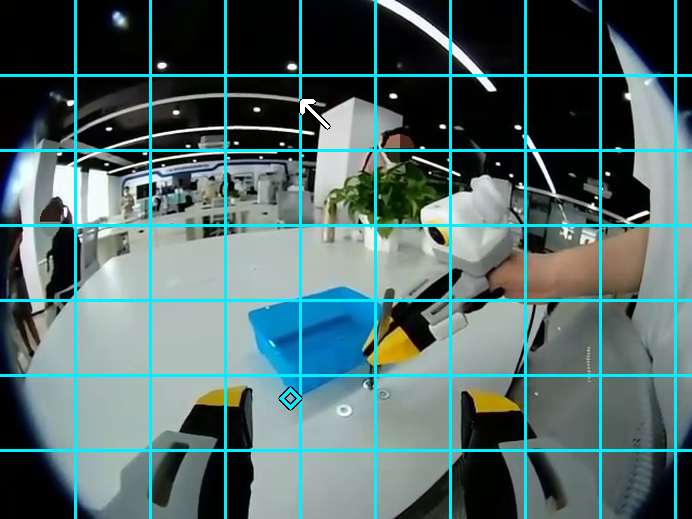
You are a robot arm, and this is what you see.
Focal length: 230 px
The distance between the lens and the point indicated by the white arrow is 2784 millimetres.
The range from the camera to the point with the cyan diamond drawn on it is 220 millimetres.
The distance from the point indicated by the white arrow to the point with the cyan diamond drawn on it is 4048 millimetres.
